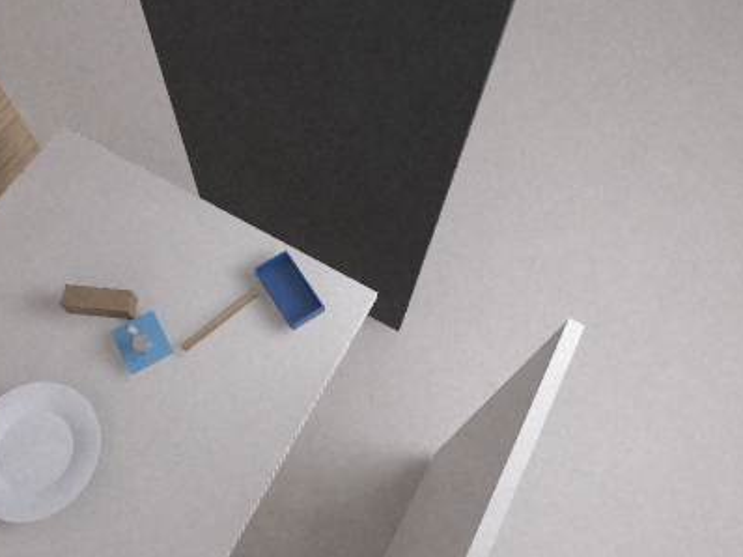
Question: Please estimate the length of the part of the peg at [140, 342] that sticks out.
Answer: 0.024 meters

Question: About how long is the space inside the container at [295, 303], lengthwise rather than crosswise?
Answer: 0.105 meters

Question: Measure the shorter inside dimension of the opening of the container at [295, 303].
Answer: 0.052 meters

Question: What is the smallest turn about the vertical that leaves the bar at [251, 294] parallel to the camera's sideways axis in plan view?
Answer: 42 degrees

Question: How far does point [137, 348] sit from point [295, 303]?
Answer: 0.244 meters

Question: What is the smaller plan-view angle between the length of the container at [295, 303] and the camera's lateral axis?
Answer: 56 degrees

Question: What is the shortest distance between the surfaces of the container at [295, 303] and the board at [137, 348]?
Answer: 0.165 meters

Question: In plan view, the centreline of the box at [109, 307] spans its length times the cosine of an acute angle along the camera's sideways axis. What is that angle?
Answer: 4 degrees

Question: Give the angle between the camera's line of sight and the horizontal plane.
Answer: 68 degrees

